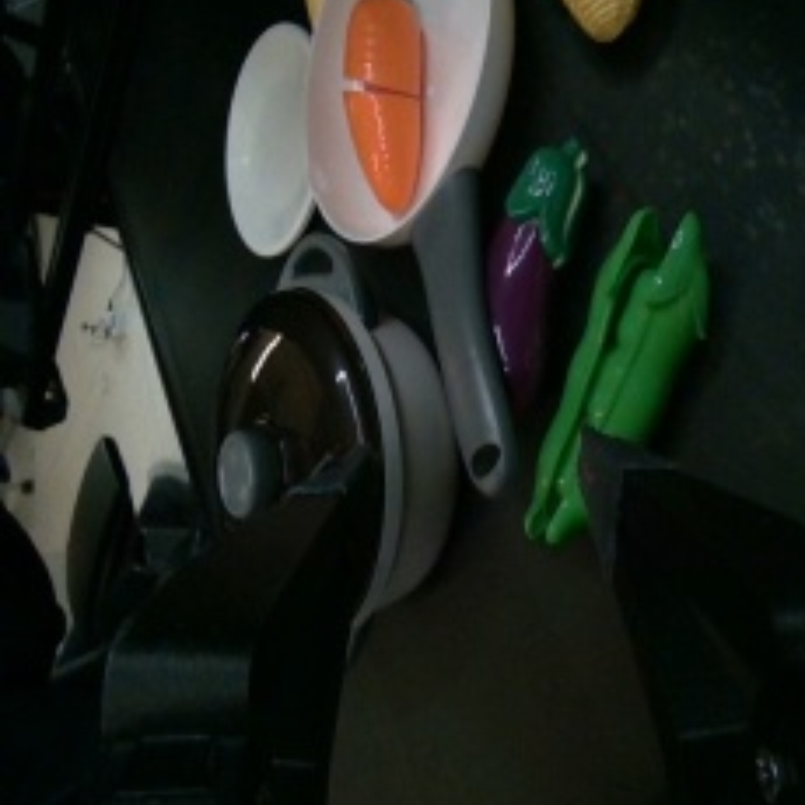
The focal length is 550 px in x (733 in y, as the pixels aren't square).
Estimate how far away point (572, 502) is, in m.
0.18
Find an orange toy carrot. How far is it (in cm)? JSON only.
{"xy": [383, 40], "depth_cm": 26.2}
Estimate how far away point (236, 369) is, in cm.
27.2
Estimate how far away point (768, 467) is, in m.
0.17
